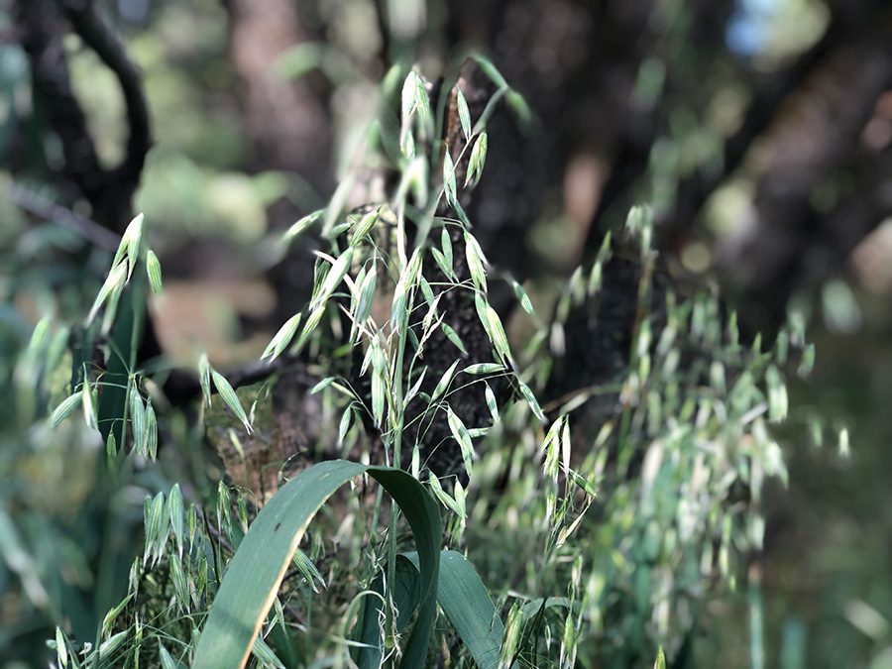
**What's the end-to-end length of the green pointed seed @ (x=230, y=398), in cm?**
around 2.2cm

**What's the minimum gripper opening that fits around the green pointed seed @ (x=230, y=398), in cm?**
around 0.4cm

